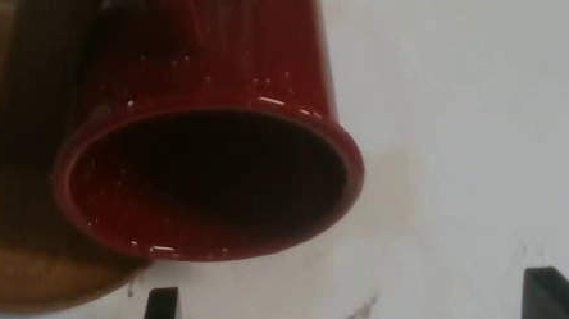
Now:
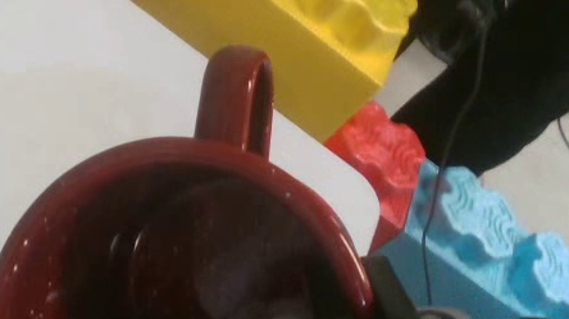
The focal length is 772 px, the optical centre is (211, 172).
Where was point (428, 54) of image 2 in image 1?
out of view
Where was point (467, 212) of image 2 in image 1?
out of view
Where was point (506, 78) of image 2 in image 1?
out of view
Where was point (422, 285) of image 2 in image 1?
out of view
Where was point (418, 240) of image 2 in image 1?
out of view
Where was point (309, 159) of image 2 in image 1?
out of view
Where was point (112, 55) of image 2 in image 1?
out of view
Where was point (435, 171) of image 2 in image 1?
out of view
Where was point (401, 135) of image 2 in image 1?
out of view
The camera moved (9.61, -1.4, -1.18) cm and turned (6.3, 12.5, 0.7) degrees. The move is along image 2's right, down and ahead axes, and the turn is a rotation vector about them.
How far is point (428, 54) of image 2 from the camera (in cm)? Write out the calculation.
In image 1: out of view, so can't triangulate
Depth ≈ 218.4 cm
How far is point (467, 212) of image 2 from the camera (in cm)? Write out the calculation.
In image 1: out of view, so can't triangulate
Depth ≈ 105.0 cm
